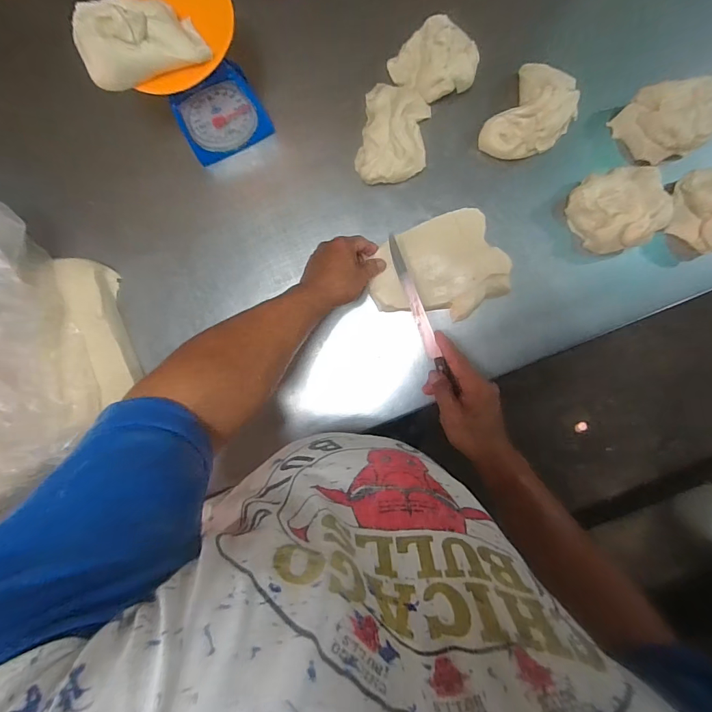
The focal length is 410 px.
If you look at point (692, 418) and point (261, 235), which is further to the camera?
point (692, 418)

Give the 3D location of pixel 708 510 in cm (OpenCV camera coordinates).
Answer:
(98.6, 42.6, 118.1)

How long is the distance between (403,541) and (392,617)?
0.216ft

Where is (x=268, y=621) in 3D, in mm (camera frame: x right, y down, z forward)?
(-38, 113, 183)

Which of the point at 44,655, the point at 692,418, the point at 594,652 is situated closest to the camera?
the point at 44,655

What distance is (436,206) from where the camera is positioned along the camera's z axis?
1.933ft

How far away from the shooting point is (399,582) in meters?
0.261

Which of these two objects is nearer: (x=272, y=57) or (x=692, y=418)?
(x=272, y=57)

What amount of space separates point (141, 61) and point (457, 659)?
605 millimetres

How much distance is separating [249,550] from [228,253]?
0.487 meters

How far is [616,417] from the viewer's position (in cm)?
134.2

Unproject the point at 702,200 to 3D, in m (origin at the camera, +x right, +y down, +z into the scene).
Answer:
(0.446, -0.202, 0.517)

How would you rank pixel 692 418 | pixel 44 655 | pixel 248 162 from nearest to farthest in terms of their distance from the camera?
1. pixel 44 655
2. pixel 248 162
3. pixel 692 418

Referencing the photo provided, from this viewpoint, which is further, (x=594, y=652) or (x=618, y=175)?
(x=618, y=175)

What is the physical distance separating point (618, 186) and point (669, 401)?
99.4 cm

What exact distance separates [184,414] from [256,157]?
18.41 inches

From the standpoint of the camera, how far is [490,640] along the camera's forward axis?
0.225 m

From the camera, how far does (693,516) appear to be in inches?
47.81

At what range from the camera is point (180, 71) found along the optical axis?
1.489 feet

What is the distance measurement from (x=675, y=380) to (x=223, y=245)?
4.401ft

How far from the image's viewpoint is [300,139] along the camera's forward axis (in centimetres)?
61.2

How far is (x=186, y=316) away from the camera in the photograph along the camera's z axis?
620mm

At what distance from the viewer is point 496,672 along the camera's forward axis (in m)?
0.208
